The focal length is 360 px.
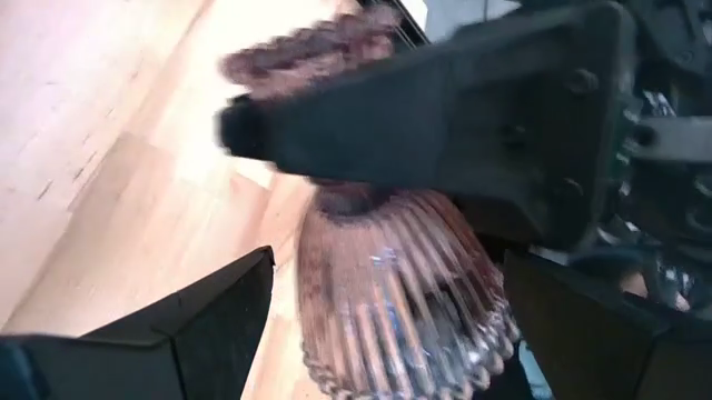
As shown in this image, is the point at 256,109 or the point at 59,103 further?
the point at 59,103

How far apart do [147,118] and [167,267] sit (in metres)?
0.121

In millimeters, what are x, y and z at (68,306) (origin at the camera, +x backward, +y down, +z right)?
(-233, 67, -190)

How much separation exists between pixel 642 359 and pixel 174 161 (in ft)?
1.052

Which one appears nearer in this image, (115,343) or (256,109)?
(115,343)

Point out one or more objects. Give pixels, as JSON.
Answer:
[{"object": "pinkish ribbed glass candle holder", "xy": [389, 300]}]

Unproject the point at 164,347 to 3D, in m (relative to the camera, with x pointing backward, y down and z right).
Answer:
(-0.055, 0.022, -0.030)

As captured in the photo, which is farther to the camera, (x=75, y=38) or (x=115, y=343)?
(x=75, y=38)

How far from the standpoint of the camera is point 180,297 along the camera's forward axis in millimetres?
72

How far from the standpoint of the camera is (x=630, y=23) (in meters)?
0.073

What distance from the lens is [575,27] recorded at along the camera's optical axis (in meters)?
0.076

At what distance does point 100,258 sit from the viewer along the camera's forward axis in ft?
0.823

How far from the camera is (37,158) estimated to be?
0.234 meters

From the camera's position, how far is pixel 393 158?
6.8cm

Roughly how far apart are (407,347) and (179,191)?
26.0cm

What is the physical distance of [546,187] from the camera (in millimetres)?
86

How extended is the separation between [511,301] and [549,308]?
0.017m

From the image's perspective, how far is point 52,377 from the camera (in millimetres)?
37
